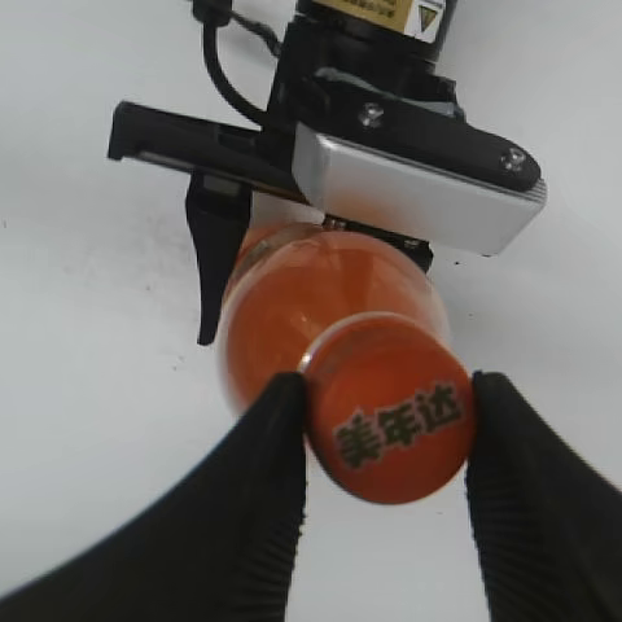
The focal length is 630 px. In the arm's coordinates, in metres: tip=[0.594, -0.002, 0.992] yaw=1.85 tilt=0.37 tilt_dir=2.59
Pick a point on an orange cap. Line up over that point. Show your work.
Orange cap: pixel (389, 424)
Where the gripper would land: (390, 421)
Gap right in the picture ≈ -0.005 m
Gap up in the picture ≈ 0.005 m
Picture right, in the arm's axes = (cos(yaw), sin(yaw)) = (cos(1.85), sin(1.85)) = (-0.276, 0.961)
Picture up, in the arm's axes = (-sin(yaw), cos(yaw)) = (-0.961, -0.276)
Move = gap right × picture right + gap up × picture up = -0.005 × (-0.276, 0.961) + 0.005 × (-0.961, -0.276) = (-0.003, -0.006) m
New position = tip + move = (0.594, -0.002) + (-0.003, -0.006) = (0.591, -0.008) m
Distance to move = √((-0.003)² + (-0.006)²) = 0.007 m
Lined up before the move (within 0.02 m)? 0.007 < 0.02, so yes
